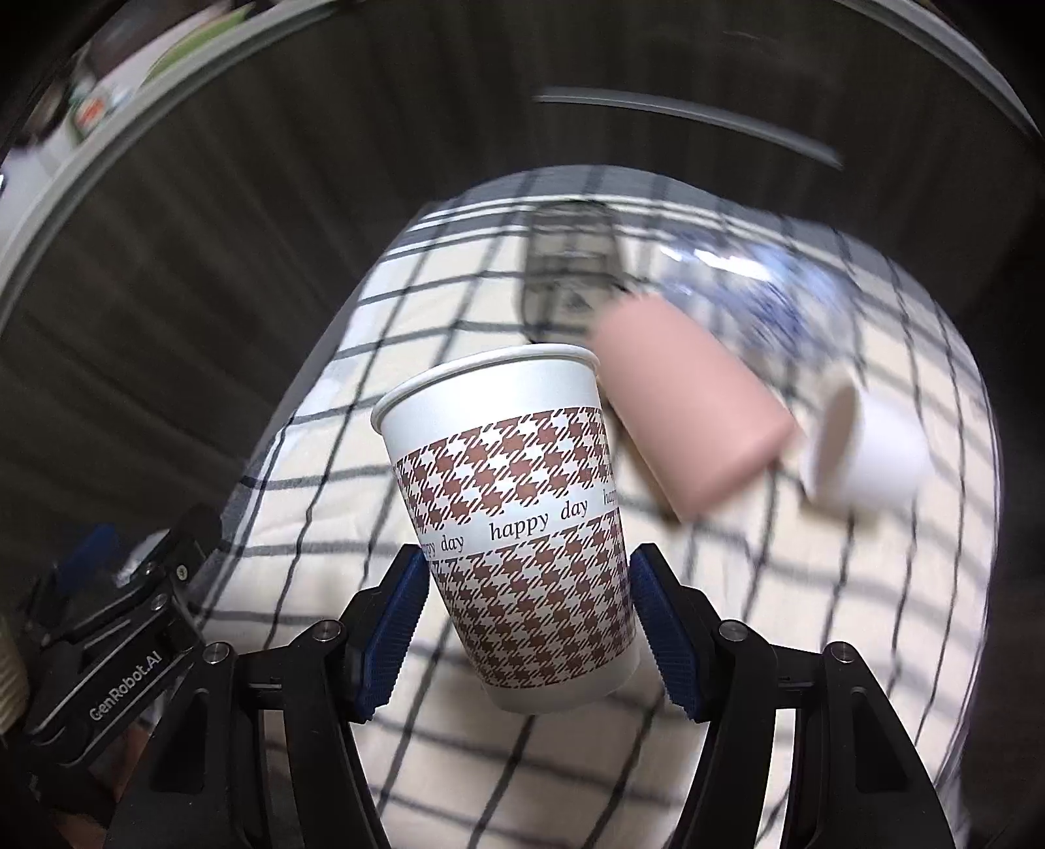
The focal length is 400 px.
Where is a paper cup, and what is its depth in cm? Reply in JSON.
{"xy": [516, 516], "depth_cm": 9.0}
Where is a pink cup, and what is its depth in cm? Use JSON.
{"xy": [686, 405], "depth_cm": 15.9}
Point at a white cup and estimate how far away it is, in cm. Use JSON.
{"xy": [869, 458], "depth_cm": 13.8}
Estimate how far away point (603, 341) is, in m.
0.196
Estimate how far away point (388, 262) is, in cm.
31.4
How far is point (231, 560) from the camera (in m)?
0.220
